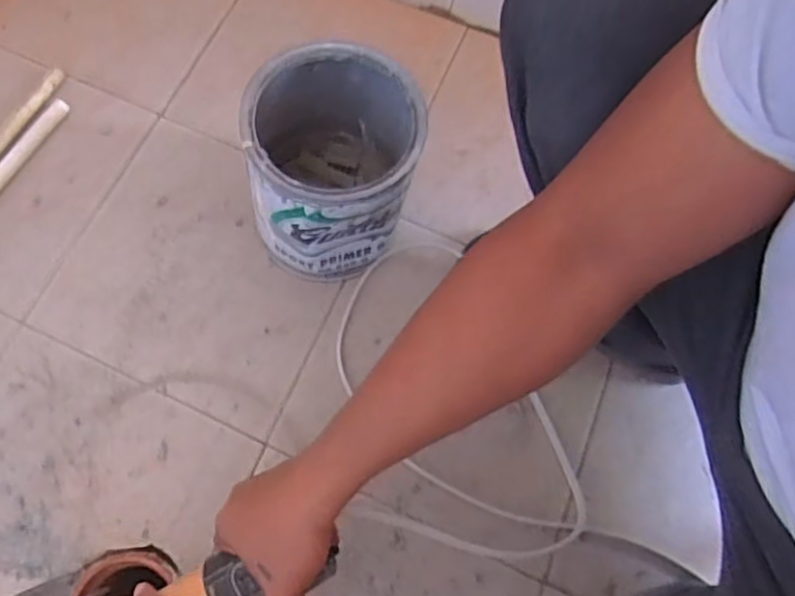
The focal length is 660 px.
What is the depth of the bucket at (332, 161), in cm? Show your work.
Edge pixels: (332, 42), (332, 280)
Physical size ≈ 24.1 cm
Apparent size = 280 - 42 = 238 px
Distance = focal length · physical size / apparent size = 660 · 24.1 / 238 = 66.8 cm
